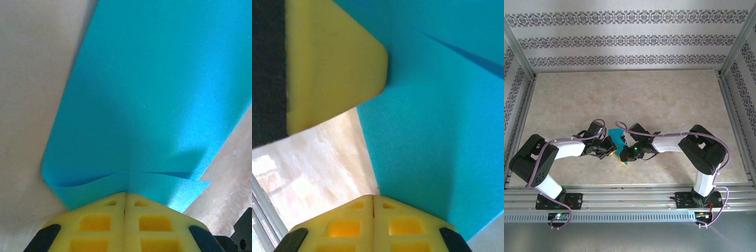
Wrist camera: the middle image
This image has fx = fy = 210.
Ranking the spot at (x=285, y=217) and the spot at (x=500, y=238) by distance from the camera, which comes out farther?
The spot at (x=285, y=217)
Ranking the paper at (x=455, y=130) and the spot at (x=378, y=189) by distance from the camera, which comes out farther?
The spot at (x=378, y=189)
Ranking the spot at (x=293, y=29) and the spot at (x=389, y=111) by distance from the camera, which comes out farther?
The spot at (x=389, y=111)
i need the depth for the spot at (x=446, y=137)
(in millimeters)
63 mm
